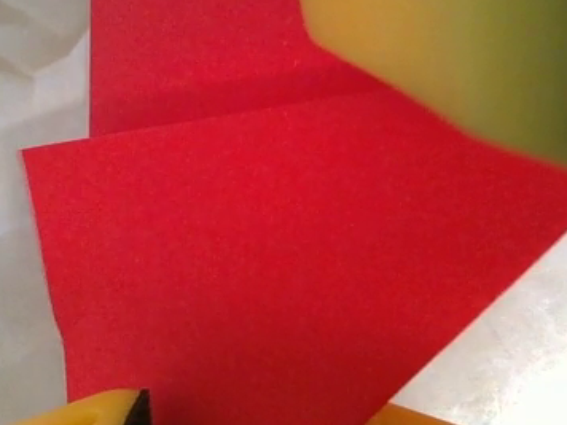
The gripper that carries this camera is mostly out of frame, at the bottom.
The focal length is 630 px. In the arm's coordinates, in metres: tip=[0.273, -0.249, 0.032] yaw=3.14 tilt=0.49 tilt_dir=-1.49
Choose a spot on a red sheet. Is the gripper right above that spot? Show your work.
Red sheet: at (265, 261)
Going straight down, the gripper lands at: (240, 423)
Error right in the picture ≈ 0.004 m
Error up in the picture ≈ 0.024 m
Picture right, in the arm's axes = (cos(yaw), sin(yaw)) = (cos(3.14), sin(3.14)) = (-1.000, 0.002)
Picture up, in the arm's axes = (-sin(yaw), cos(yaw)) = (-0.002, -1.000)
Move = error right · picture right + error up · picture up = 0.004 · (-1.000, 0.002) + 0.024 · (-0.002, -1.000) = (-0.004, -0.024) m
Goal = tip + move = (0.273, -0.249) + (-0.004, -0.024) = (0.269, -0.273) m
Length of the move = √((-0.004)² + (-0.024)²) = 0.024 m
Lined up (within 0.02 m)? 0.024 ≥ 0.02, so no
